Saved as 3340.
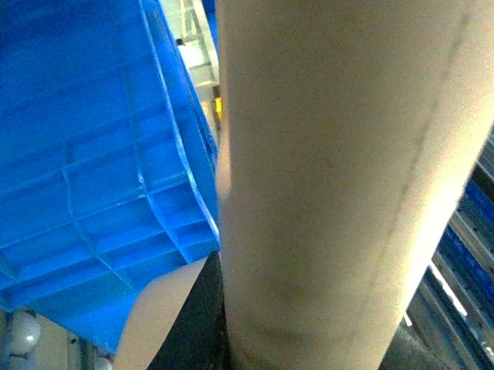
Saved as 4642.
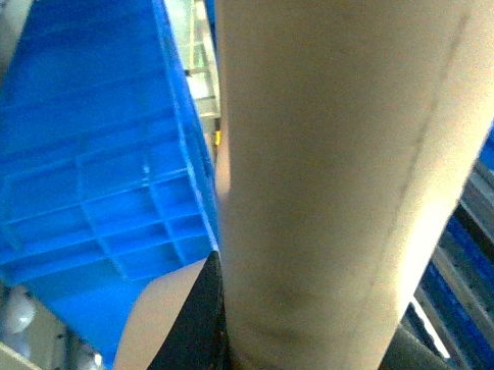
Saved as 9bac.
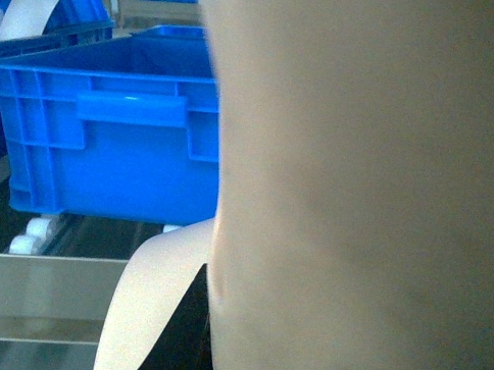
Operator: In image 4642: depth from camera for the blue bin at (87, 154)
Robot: Somewhere near 29.6cm.
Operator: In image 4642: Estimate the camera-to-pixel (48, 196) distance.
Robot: The camera is 27.2cm from pixel (48, 196).
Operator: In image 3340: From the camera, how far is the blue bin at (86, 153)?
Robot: It's 28.1cm away.
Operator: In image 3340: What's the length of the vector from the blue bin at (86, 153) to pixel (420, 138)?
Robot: Roughly 27.0cm.
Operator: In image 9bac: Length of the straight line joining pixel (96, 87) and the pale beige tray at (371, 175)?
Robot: Best guess: 36.7cm.
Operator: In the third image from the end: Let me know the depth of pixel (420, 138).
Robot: Somewhere near 4.4cm.
